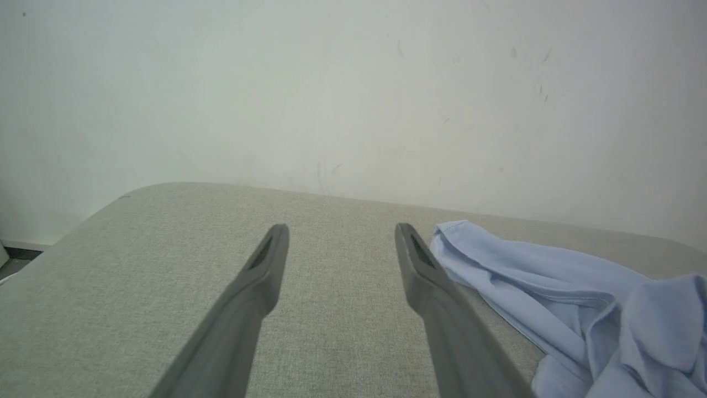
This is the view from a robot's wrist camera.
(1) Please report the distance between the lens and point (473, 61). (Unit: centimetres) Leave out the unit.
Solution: 48.0
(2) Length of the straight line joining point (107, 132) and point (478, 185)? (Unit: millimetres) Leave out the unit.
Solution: 792
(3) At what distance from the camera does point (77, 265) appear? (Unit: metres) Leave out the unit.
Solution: 0.257
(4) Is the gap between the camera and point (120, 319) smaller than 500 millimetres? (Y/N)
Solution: Y
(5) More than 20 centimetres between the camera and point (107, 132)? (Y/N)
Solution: Y
